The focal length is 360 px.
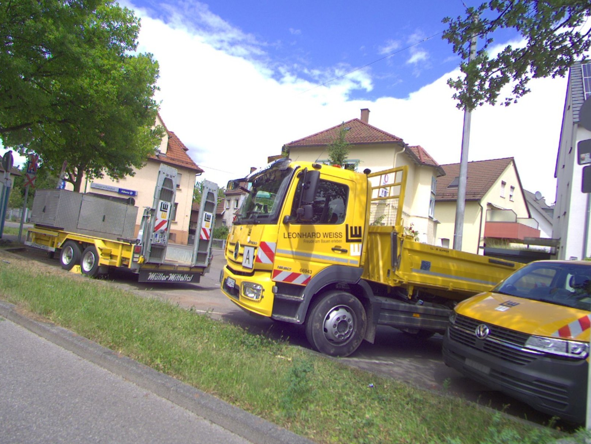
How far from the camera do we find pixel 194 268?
9501 mm

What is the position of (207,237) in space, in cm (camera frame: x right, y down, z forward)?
(-237, 40, 974)

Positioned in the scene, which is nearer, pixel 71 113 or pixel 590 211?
pixel 71 113

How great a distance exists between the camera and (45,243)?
10561 millimetres

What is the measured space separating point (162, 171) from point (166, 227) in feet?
98.5

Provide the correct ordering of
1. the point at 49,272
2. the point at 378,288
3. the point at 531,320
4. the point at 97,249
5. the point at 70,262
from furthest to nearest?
1. the point at 70,262
2. the point at 97,249
3. the point at 49,272
4. the point at 378,288
5. the point at 531,320

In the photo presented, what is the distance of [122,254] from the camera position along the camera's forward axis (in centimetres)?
851

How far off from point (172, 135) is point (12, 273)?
1490 inches

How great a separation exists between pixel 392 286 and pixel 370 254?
0.81 m

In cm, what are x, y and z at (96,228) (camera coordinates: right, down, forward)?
(-601, 20, 1084)

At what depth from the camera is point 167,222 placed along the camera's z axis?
8556 mm

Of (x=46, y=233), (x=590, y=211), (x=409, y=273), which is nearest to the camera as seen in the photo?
(x=409, y=273)

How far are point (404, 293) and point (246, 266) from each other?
8.58 feet

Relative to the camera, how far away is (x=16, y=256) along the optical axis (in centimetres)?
961

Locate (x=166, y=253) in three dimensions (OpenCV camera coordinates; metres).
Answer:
(-3.07, 0.72, 8.56)

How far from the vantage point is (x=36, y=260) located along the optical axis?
33.4 ft

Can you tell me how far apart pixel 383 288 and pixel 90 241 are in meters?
7.08

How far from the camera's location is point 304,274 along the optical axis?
5087 millimetres

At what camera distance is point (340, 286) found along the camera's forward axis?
20.2 ft

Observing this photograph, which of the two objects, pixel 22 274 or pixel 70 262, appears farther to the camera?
pixel 70 262

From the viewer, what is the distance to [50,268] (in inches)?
339

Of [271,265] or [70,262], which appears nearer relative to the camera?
[271,265]

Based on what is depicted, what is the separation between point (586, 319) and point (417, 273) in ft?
7.72
